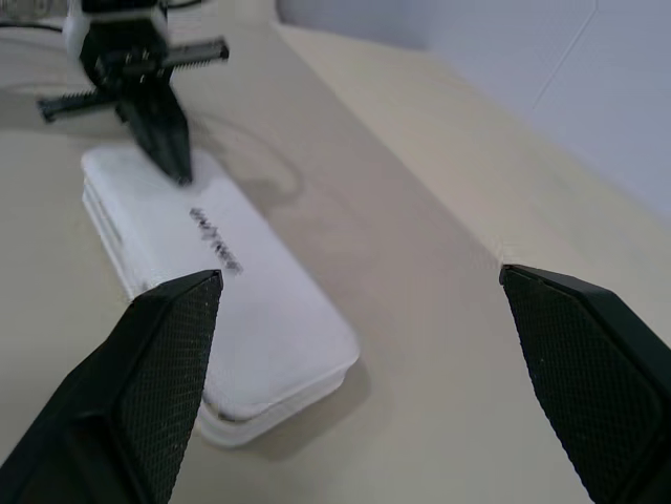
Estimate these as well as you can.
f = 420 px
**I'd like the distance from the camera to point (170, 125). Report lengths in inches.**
10.7

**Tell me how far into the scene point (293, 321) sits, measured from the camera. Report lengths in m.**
0.235

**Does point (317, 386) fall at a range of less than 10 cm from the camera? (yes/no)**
no

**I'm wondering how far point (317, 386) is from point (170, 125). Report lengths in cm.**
19.1

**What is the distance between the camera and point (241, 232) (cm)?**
26.5

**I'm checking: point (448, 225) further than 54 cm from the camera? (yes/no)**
no

